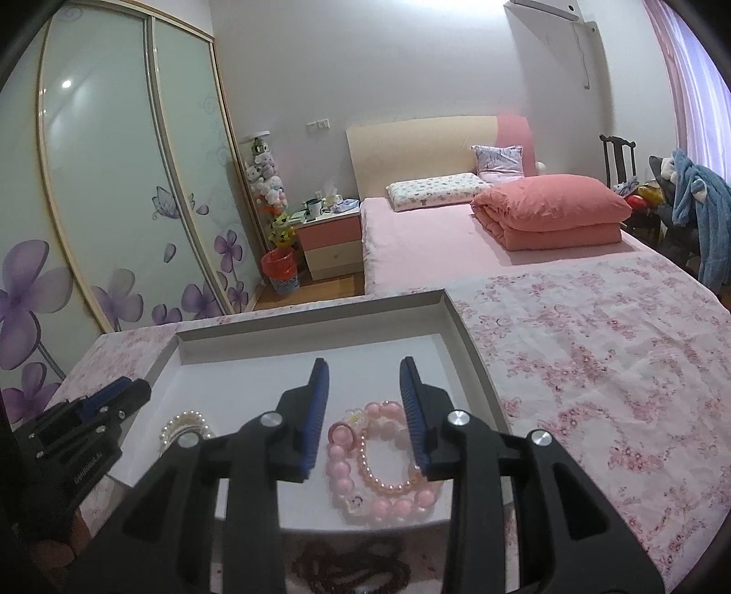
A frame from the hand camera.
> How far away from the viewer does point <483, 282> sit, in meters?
0.327 meters
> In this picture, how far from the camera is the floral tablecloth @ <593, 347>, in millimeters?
195 millimeters
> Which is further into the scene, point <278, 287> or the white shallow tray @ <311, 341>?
point <278, 287>
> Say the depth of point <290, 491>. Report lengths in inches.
6.0 inches
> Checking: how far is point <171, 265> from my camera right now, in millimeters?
1159 millimeters
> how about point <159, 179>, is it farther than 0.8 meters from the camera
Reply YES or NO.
YES
